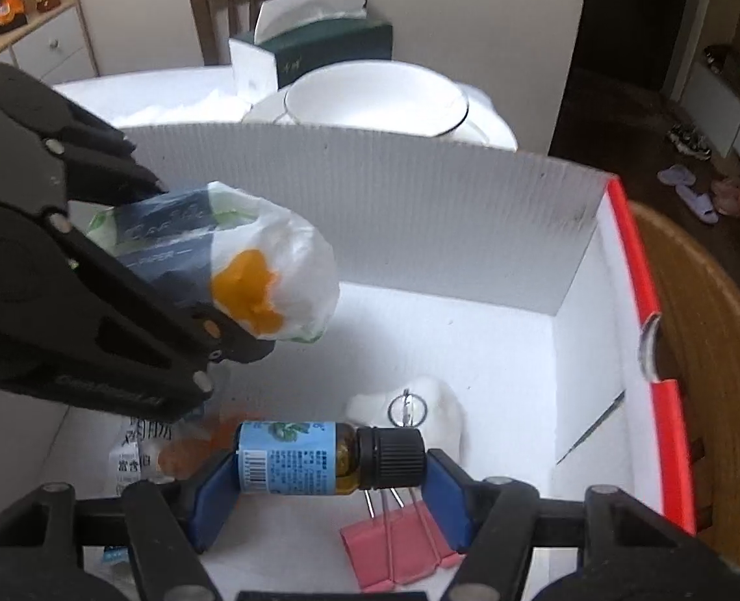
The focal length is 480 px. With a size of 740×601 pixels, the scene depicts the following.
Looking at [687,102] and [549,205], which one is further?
[687,102]

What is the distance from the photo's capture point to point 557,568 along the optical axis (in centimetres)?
18.0

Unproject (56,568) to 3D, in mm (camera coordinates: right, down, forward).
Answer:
(-44, 37, 49)

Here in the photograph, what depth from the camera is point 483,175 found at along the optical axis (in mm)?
226

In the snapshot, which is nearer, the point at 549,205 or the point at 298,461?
the point at 298,461

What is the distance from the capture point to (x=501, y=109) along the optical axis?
1.18 m

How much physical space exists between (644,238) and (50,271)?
1.268 feet

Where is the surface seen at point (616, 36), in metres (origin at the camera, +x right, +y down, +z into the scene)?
(1.404, -1.508, 2.176)

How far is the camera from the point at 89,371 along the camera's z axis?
9.6cm

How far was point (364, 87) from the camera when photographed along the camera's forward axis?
31.8cm

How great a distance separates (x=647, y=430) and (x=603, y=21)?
2817mm

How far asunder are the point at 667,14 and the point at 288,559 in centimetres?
305.5

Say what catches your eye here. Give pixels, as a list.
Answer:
- small amber glass bottle [318, 458]

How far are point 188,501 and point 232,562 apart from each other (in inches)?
4.82

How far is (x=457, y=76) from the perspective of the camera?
112.4 centimetres

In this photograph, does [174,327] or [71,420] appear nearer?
[174,327]

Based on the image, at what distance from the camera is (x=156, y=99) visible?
1.578ft

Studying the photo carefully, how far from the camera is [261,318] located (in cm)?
17.4
